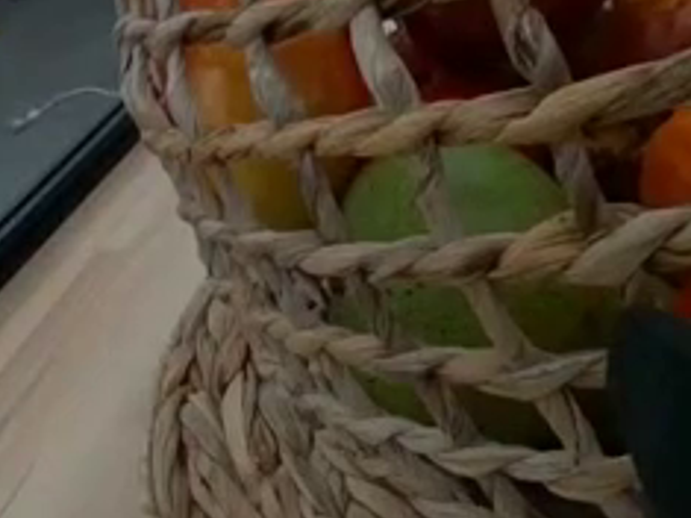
Please give distance of pixel (689, 233) from pixel (172, 363). (Unit: cm) Number only.
24.9

Please give distance of pixel (369, 136) from pixel (468, 210). (Unit: cm) Number only.
2.4

Please give distance of pixel (198, 169) from pixel (133, 313). (Unit: cm) Number only.
21.3

If you measured from the camera, how much farther would pixel (198, 169) be than pixel (468, 210) (cm)? Number only.
4.0

Quick sanity check: pixel (295, 242) more than 12 cm out from the camera? (yes/no)
yes

Depth ordering question: pixel (689, 233) in front of pixel (172, 363) relative to the camera? (yes/no)
yes

